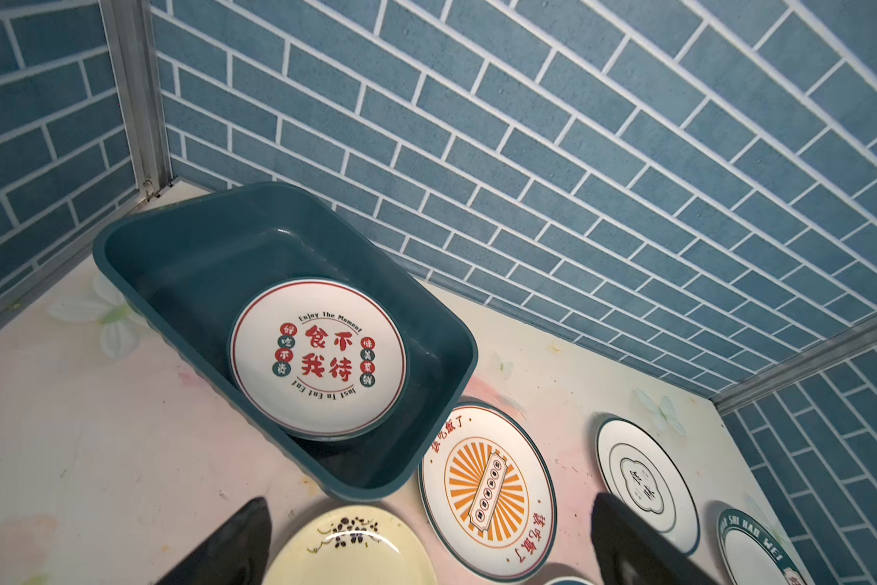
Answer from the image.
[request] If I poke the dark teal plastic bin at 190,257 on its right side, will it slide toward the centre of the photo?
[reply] No
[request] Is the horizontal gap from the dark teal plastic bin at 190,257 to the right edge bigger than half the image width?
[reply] Yes
